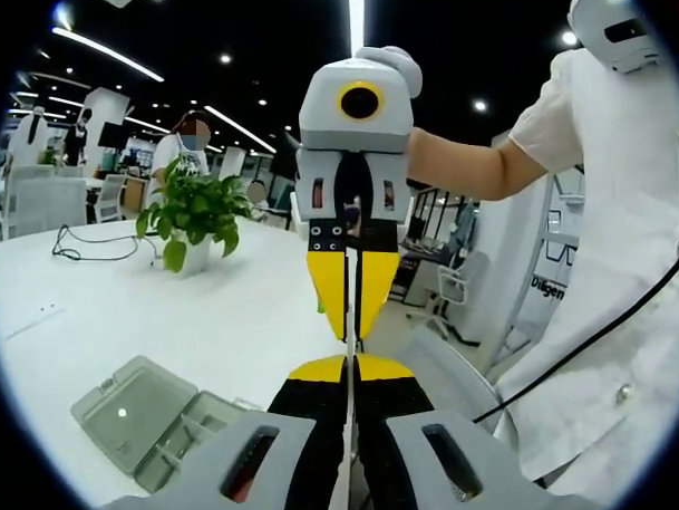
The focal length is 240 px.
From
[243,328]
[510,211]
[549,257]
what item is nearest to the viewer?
[243,328]

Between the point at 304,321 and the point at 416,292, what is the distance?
2494mm

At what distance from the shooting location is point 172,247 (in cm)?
48.9

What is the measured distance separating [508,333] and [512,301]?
0.584 meters

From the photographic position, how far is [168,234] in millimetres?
492

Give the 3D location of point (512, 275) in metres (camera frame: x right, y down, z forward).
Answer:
(1.540, 0.188, 1.682)

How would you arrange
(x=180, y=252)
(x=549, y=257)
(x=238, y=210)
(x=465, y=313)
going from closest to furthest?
(x=180, y=252)
(x=238, y=210)
(x=549, y=257)
(x=465, y=313)

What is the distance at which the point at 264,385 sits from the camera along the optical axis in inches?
11.97

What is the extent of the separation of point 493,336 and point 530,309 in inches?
19.15

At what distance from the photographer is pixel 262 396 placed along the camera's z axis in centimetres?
28.1

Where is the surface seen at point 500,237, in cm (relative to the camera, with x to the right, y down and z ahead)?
(165.2, -17.8, 201.0)

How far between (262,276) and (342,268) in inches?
26.67

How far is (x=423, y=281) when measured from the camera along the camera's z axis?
268.0 cm

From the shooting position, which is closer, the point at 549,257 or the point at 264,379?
the point at 264,379

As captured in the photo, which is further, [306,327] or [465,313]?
[465,313]

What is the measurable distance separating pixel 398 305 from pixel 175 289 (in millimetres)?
2642

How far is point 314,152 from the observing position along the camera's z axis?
15.6cm

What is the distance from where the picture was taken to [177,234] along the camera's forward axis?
1.655ft

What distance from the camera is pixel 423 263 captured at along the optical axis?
2653mm

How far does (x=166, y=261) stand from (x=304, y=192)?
0.552 metres

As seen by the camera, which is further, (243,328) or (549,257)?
(549,257)

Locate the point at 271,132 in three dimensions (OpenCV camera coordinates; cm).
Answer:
(-160.7, -283.7, 477.3)

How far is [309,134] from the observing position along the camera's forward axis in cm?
14.2
